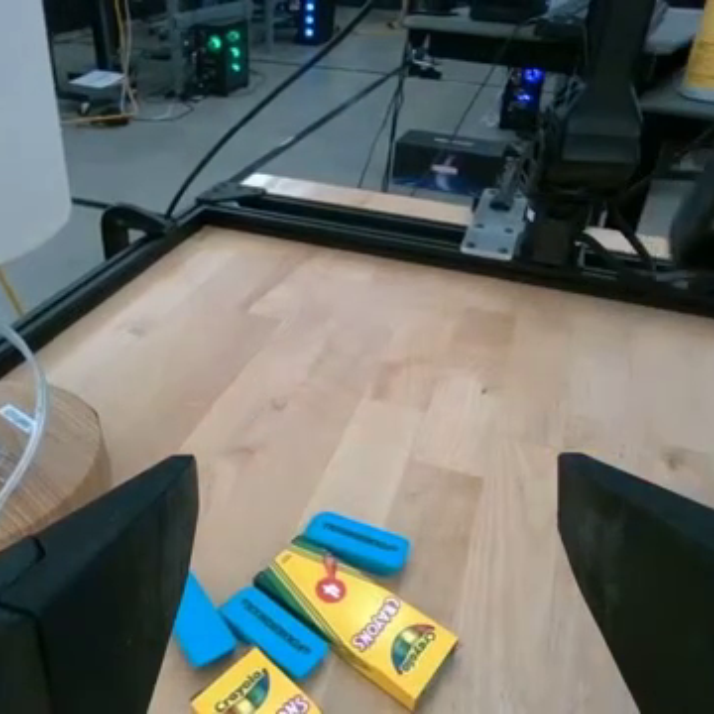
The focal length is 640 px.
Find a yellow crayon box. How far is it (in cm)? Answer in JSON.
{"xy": [393, 643], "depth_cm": 29.5}
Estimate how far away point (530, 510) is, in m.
0.380
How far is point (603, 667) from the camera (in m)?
0.299
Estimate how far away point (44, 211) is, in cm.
26.9
